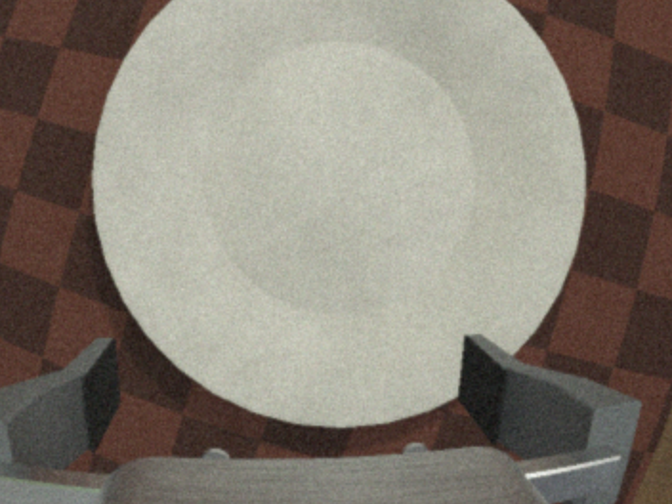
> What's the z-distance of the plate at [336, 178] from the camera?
roughly 23.4 centimetres
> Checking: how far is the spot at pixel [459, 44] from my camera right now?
roughly 22.5 centimetres
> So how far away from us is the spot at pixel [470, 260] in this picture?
roughly 23.2 centimetres
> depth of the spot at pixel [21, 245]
roughly 23.9 centimetres
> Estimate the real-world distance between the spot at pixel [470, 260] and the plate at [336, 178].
roughly 6.6 centimetres
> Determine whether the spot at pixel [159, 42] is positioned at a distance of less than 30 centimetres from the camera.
yes
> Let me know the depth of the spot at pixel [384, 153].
roughly 23.3 centimetres
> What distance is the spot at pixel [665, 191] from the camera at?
roughly 23.8 centimetres
